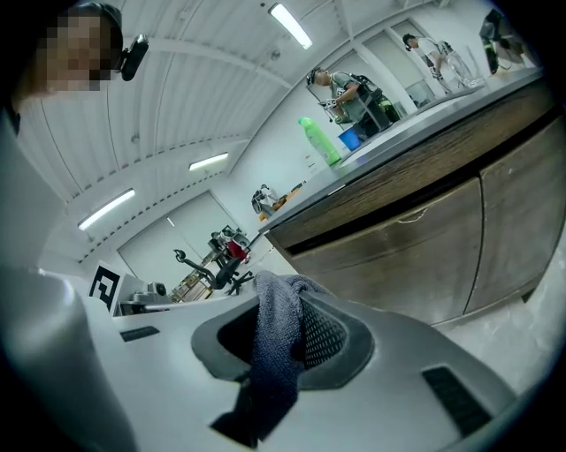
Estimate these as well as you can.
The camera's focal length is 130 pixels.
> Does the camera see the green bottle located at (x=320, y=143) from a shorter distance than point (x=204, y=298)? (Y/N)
Y
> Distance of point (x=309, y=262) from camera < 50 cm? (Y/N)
Y
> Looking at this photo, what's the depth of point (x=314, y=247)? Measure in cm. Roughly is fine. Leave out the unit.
26
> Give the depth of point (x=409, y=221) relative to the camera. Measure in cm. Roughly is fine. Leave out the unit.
15
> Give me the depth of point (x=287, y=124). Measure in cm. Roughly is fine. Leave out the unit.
305
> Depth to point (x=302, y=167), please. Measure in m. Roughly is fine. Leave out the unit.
3.48
